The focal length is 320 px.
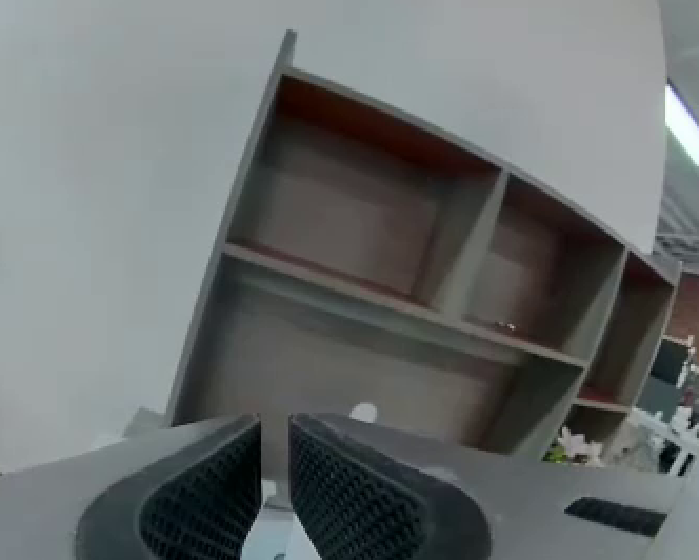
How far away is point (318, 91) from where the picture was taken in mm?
338

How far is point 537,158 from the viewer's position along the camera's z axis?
582mm

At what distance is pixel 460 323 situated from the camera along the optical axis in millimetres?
424

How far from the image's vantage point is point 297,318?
496 mm

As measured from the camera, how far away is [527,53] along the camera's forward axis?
542mm

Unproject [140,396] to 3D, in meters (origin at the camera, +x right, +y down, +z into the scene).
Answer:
(-0.350, 0.212, 0.456)

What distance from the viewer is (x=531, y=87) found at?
555mm

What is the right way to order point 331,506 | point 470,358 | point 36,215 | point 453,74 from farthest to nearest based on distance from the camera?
point 470,358 → point 453,74 → point 36,215 → point 331,506

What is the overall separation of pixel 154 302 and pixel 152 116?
0.296 m

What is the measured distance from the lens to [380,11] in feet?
1.480

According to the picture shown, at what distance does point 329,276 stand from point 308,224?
140mm

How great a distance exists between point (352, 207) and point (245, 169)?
8.14 inches

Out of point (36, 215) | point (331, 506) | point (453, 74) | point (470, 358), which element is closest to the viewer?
point (331, 506)

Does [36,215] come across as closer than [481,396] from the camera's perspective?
Yes

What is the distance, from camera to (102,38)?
0.330 meters

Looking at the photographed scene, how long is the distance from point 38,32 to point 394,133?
2.073ft

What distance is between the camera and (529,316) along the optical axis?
2.047 ft

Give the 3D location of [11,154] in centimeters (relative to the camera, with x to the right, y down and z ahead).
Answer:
(-54.9, -21.1, 31.7)

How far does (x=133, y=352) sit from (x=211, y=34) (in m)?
0.541

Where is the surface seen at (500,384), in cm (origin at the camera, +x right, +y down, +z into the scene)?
(30.8, 20.8, 63.4)

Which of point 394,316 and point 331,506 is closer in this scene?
point 331,506

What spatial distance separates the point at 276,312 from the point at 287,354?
0.074m

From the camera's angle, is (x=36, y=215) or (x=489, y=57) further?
(x=489, y=57)
